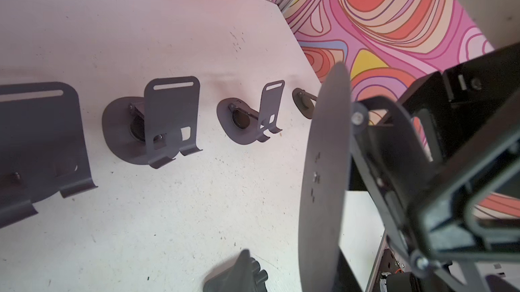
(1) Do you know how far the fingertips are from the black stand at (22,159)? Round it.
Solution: 7 inches
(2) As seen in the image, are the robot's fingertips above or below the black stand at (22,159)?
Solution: below
